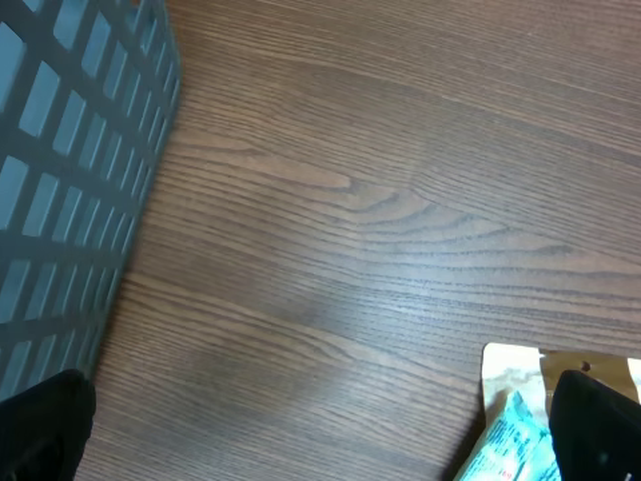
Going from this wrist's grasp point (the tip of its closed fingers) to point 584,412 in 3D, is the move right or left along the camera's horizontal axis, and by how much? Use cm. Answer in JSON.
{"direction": "right", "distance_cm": 5.0}

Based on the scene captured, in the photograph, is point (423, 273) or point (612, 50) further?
point (612, 50)

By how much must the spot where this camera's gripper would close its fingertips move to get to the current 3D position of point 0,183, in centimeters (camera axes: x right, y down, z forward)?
(-11.9, -5.5, 6.6)

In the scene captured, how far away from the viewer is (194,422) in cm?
32.4

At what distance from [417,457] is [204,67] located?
35.4 cm

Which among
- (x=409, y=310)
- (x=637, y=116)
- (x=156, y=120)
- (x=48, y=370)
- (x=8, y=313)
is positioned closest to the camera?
(x=8, y=313)

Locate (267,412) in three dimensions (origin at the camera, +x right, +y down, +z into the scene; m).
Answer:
(-0.040, 0.130, 0.327)

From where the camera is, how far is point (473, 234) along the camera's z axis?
35.2 cm

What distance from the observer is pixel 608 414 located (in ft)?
0.24

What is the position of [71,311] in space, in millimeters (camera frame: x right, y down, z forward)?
(-146, 42, 251)

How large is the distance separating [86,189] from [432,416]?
0.28m

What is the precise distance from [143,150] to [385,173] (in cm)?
18.4

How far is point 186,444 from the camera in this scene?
1.056ft

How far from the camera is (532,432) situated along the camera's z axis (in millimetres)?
299

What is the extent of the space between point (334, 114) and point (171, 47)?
13.4 centimetres

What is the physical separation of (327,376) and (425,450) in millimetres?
93

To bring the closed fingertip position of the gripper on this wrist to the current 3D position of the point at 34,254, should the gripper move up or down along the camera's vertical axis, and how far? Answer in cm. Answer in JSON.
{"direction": "up", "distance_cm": 2.8}

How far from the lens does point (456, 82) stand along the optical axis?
36.8 centimetres

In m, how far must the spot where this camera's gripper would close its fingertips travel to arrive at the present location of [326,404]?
0.25

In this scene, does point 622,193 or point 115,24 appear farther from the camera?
point 622,193

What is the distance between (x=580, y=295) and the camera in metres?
0.35

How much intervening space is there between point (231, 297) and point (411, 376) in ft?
0.50

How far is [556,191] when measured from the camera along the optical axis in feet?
1.18

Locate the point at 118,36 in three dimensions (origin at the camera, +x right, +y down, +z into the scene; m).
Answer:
(-0.103, -0.103, 0.217)

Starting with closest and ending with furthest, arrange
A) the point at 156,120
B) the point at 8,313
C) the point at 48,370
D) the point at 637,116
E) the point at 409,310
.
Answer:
1. the point at 8,313
2. the point at 48,370
3. the point at 156,120
4. the point at 409,310
5. the point at 637,116

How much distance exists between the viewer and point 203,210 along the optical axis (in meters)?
0.34

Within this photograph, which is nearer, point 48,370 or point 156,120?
point 48,370
